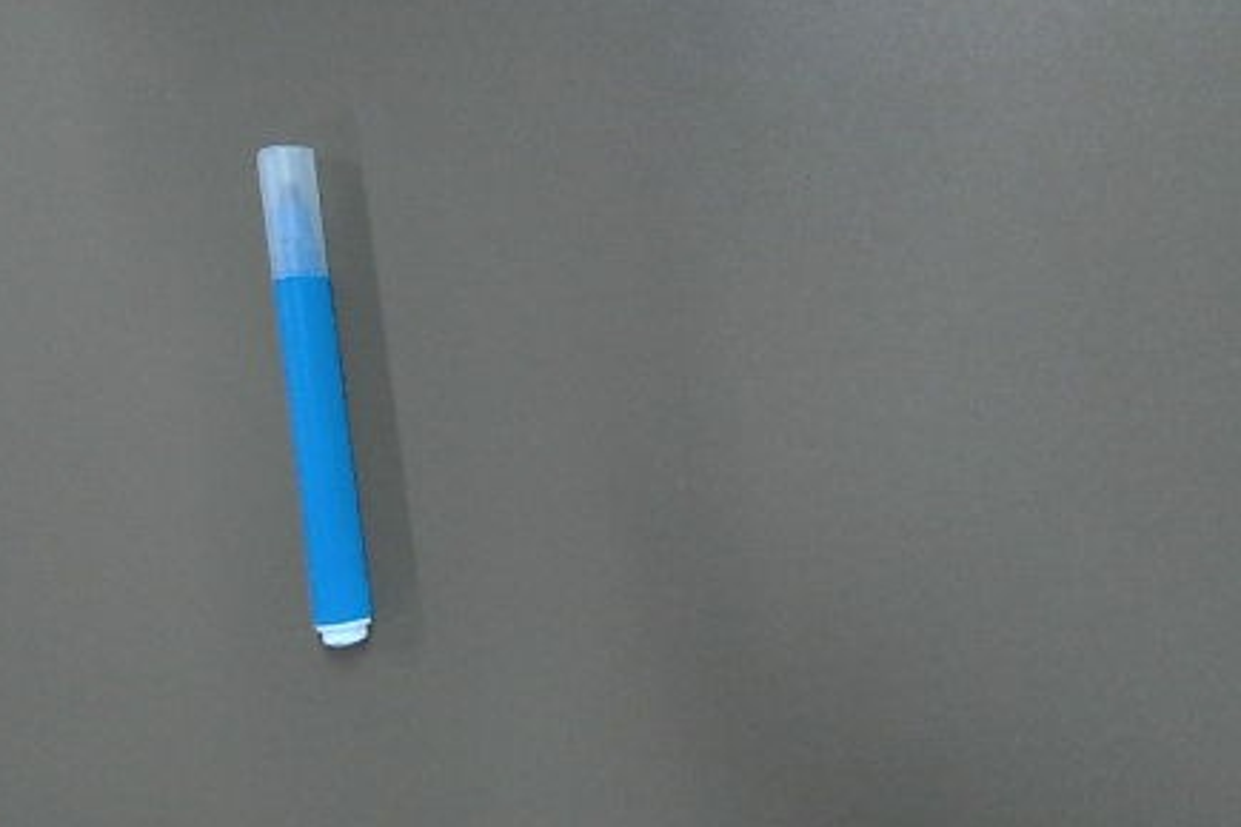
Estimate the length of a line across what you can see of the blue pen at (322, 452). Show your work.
Actual size ≈ 13.4 cm
Edge pixels: (285, 148), (347, 646)
Apparent size = sqrt((347 - 285)^2 + (646 - 148)^2) = 502 px
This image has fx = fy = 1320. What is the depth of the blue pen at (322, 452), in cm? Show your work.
Depth = focal length * actual size / apparent size = 1320 * 13.4 / 502 = 35.2 cm
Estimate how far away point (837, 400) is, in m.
0.337
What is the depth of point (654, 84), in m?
0.347
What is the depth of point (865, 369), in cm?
33.6
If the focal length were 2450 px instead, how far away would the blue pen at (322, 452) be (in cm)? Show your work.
Depth = focal length * actual size / apparent size = 2450 * 13.4 / 502 = 65.4 cm
